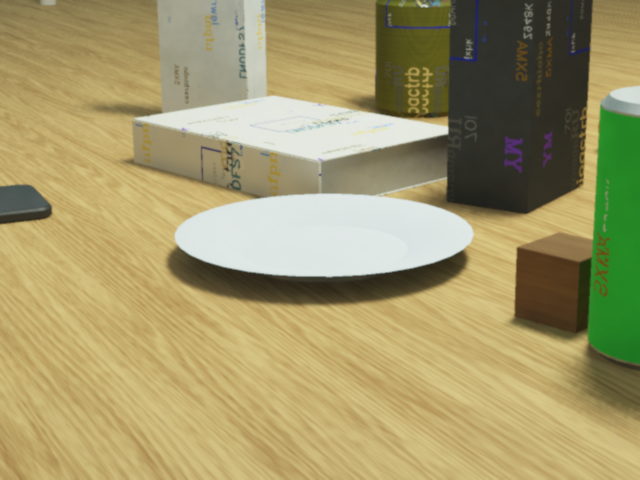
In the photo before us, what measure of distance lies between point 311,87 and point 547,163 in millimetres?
531

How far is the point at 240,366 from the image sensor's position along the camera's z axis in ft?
1.89

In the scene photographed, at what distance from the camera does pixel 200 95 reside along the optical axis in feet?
3.73

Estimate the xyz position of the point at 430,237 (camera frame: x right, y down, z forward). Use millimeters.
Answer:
(66, -1, 743)

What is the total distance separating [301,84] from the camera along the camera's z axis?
1357 millimetres

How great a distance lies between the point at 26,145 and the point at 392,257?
0.45 m

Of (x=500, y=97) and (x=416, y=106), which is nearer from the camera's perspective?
(x=500, y=97)

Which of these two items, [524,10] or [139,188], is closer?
[524,10]

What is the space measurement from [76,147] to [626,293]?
0.61 metres

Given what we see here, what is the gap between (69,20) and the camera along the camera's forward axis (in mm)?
1990

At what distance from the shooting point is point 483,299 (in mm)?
665

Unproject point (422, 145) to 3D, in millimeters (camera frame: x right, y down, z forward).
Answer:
(74, -69, 903)

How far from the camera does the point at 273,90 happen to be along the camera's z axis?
4.332 feet

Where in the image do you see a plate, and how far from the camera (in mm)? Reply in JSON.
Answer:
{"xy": [324, 236], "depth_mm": 770}

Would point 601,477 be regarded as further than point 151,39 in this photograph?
No

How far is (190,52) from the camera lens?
3.709 feet

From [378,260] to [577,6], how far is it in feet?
0.83

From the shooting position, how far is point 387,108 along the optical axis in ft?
3.84
